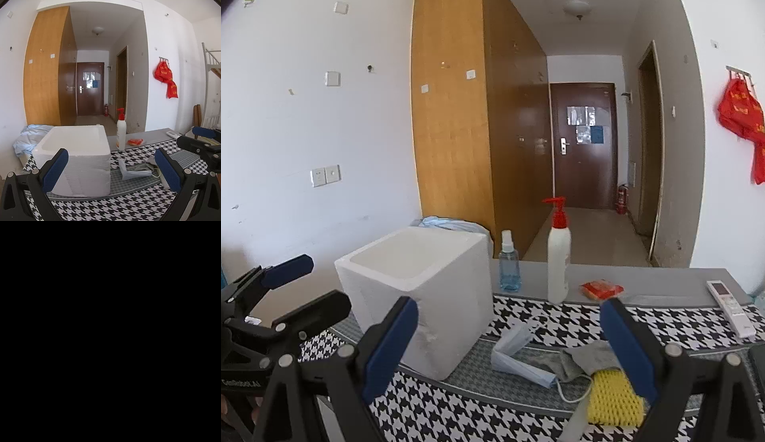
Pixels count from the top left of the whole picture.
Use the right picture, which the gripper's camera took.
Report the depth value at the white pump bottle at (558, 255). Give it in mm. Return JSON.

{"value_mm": 408}

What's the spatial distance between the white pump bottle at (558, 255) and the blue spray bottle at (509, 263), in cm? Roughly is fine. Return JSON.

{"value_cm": 11}

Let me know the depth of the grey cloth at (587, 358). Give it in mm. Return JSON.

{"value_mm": 261}

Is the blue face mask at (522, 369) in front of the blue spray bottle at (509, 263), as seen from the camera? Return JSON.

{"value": true}

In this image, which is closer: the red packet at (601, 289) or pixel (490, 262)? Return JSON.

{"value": "red packet at (601, 289)"}

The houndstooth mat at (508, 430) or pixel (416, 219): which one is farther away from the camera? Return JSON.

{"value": "pixel (416, 219)"}

